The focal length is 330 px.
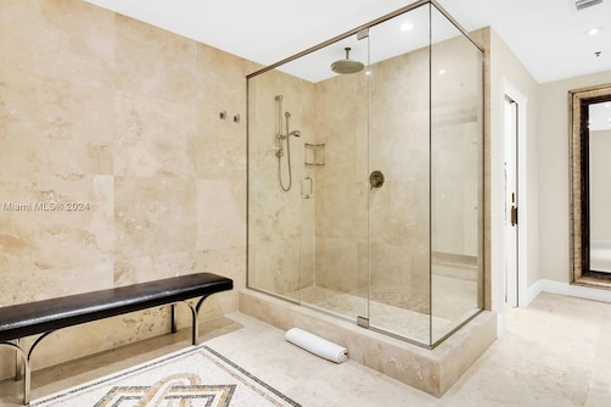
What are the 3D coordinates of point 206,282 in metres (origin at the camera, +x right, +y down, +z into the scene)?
(-0.80, 0.64, 2.74)

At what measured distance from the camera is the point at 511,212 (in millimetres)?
3462

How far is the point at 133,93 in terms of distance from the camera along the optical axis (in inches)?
108

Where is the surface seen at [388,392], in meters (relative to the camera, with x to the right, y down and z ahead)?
(0.50, 1.13, 1.94)

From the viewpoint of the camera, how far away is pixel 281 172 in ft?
11.4

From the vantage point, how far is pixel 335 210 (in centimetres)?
354

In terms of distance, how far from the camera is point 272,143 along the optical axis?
347 centimetres

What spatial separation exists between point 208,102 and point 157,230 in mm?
1282

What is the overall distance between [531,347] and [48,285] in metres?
3.59

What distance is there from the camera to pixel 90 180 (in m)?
2.55

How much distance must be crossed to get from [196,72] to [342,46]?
53.5 inches

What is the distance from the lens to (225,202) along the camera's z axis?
11.0ft

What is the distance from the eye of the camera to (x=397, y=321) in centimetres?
257

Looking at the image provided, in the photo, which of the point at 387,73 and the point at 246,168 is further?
the point at 246,168

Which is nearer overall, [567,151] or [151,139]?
[151,139]

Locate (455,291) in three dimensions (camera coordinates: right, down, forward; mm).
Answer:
(1179, 689, 2519)

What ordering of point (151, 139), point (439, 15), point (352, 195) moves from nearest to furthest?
point (439, 15) → point (151, 139) → point (352, 195)

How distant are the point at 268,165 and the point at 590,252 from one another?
12.9 ft

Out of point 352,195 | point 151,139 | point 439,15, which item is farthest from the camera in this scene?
point 352,195

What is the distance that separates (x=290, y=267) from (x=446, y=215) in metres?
1.69

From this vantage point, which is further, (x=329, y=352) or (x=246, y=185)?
(x=246, y=185)

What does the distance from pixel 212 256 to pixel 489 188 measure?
2.57m

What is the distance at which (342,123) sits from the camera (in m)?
3.42
